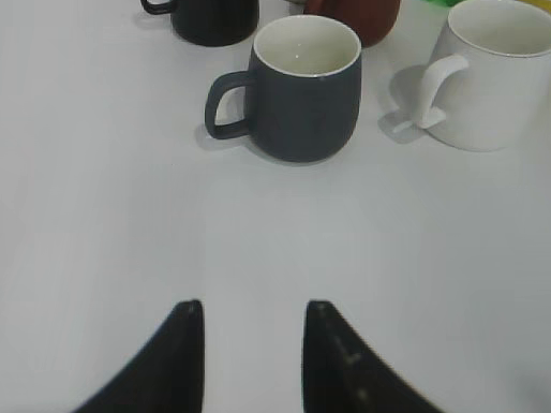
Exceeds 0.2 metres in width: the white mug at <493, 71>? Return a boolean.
False
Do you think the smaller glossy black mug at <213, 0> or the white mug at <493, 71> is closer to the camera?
white mug
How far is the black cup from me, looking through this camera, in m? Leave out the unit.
0.354
